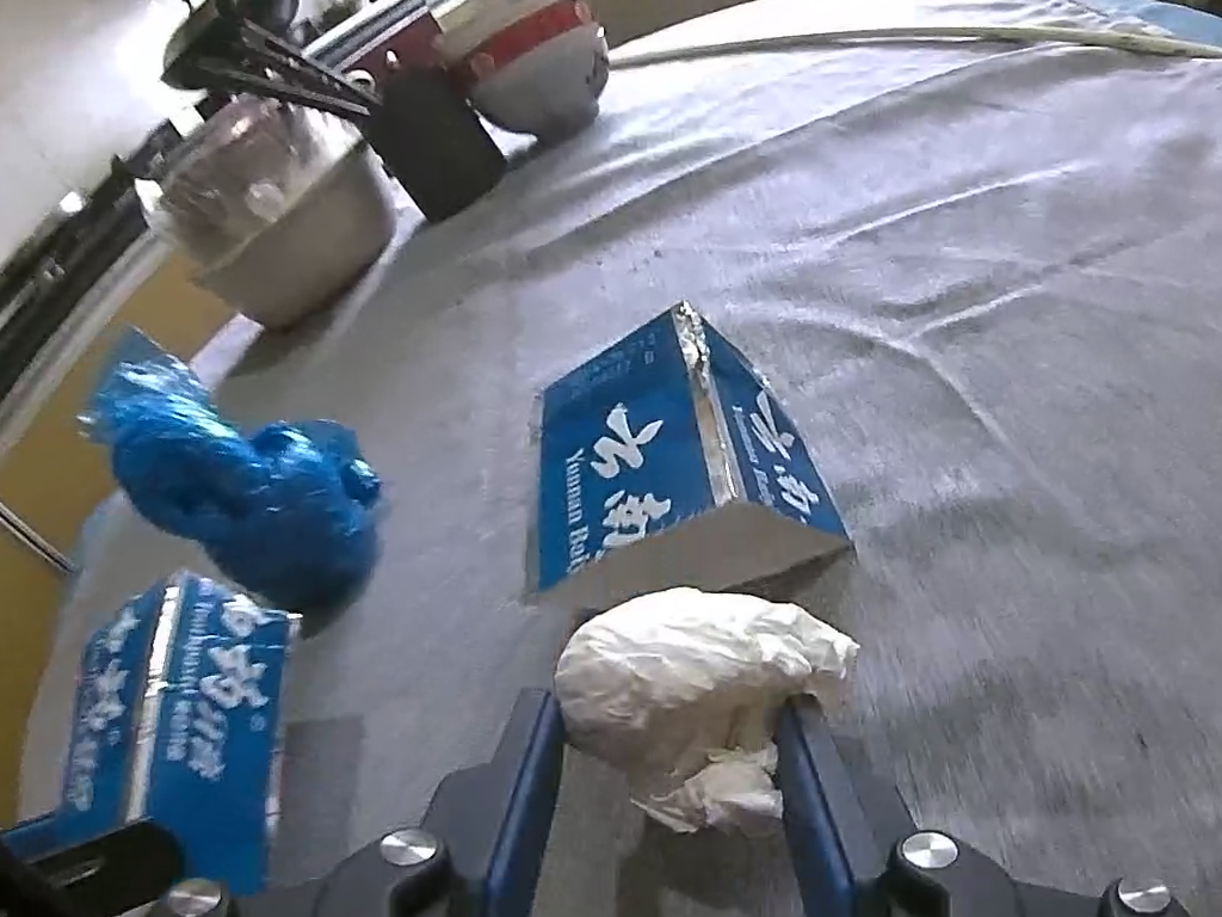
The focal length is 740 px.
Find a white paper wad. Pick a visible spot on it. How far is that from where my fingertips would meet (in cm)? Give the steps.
Where the fingertips would meet: at (665, 718), depth: about 12.9 cm
White paper wad: at (708, 690), depth: about 11.3 cm
Ahead = object depth - fingertip depth = 11.3 - 12.9 = -1.6 cm
Right of the fingertips: about 0.7 cm
Down from the fingertips: about -0.9 cm
Total distance = sqrt(ahead^2 + right^2 + down^2) = sqrt((-1.6)^2 + 0.7^2 + (-0.9)^2) = 2.0 cm
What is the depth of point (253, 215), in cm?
41.7
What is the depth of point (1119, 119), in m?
0.239
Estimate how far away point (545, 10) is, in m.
0.411
